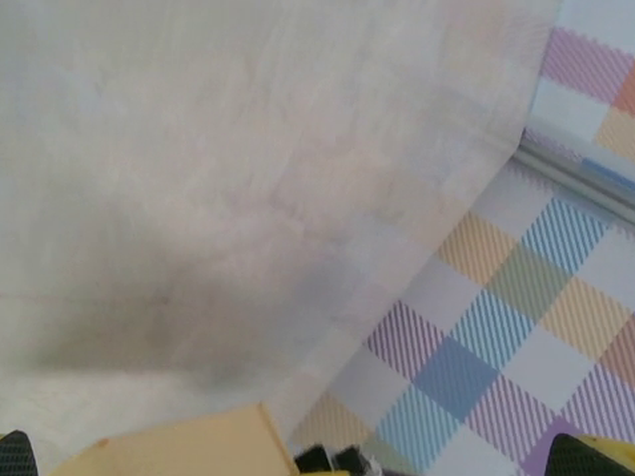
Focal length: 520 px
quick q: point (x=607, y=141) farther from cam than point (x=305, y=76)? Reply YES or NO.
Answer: YES
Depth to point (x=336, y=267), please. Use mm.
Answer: 445mm
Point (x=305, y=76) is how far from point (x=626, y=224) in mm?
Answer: 675mm
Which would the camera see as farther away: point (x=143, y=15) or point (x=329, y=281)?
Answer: Point (x=329, y=281)
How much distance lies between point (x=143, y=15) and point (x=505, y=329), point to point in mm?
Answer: 703mm
